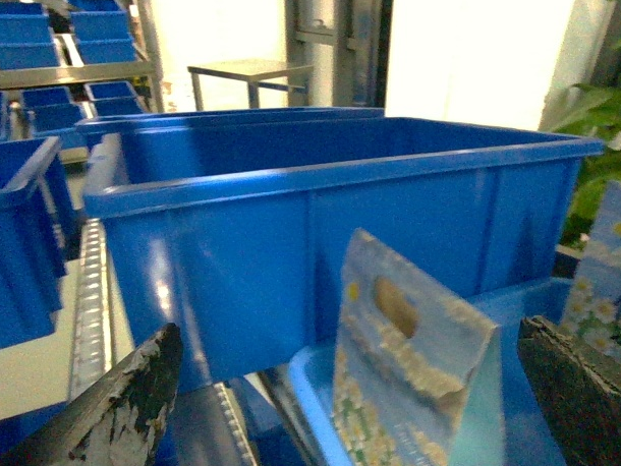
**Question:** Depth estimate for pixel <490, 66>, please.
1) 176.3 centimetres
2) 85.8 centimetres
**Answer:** 2

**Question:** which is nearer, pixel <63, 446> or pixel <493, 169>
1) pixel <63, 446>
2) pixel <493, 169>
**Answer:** 1

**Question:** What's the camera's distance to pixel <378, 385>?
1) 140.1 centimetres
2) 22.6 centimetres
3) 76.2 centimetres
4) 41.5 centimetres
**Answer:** 2

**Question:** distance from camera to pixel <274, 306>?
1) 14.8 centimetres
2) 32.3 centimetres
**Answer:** 2

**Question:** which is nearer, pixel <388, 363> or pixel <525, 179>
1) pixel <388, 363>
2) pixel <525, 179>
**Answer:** 1

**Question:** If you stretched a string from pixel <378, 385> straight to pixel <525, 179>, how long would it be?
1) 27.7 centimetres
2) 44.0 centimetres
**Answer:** 1

